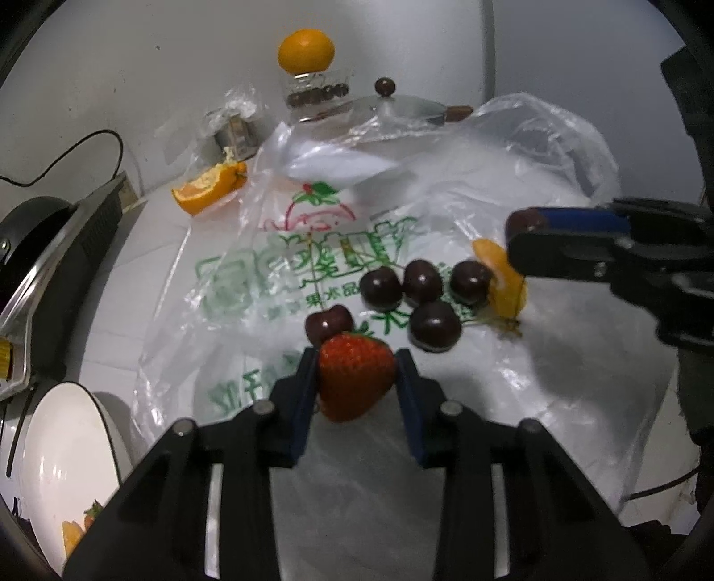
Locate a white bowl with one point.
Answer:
[67, 465]

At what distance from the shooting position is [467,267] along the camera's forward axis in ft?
0.513

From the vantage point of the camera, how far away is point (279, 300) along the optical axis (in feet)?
0.595

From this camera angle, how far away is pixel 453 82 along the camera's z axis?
56.5 cm

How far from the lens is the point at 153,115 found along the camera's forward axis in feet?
1.121

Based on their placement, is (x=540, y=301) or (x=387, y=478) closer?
(x=387, y=478)

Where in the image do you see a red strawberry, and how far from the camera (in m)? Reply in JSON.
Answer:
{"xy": [355, 378], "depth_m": 0.100}

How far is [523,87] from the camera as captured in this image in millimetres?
344

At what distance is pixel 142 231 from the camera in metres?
0.305

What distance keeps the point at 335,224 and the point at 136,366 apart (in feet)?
0.624

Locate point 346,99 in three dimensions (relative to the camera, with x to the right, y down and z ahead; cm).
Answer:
(-1.4, -31.4, 37.8)

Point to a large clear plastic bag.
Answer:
(313, 250)

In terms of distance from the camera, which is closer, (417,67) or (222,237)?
(222,237)

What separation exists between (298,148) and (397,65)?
581mm

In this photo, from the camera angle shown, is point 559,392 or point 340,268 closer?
point 559,392

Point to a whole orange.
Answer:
(306,50)

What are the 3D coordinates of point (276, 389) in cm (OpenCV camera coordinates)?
(-2.8, 3.6, 8.9)

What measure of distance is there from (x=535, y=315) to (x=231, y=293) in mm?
200

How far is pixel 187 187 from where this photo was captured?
255 mm

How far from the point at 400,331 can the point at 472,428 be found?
0.306 ft

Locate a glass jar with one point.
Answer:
[315, 94]

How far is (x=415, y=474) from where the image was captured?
10.2cm
